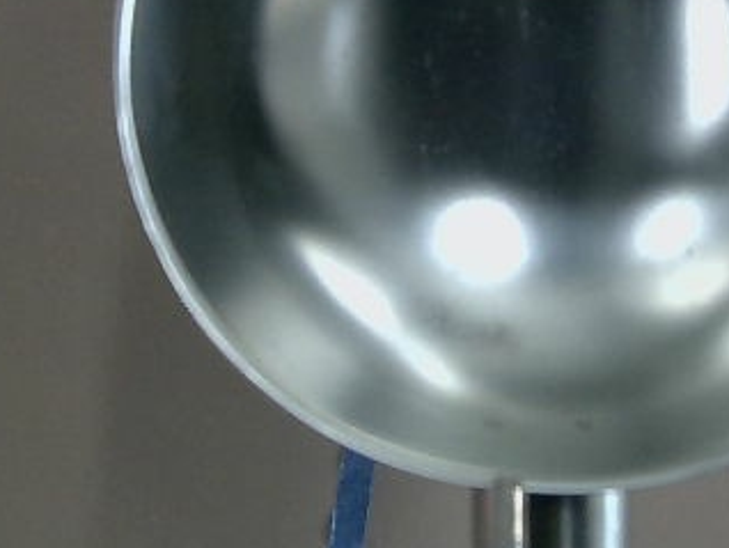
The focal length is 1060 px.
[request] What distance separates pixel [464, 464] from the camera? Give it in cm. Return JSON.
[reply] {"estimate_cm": 12.4}
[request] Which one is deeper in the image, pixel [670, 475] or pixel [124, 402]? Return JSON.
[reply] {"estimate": "pixel [124, 402]"}
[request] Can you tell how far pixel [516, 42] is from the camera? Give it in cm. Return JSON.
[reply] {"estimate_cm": 14.0}
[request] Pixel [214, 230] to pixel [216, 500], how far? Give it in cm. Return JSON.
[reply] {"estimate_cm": 19.7}
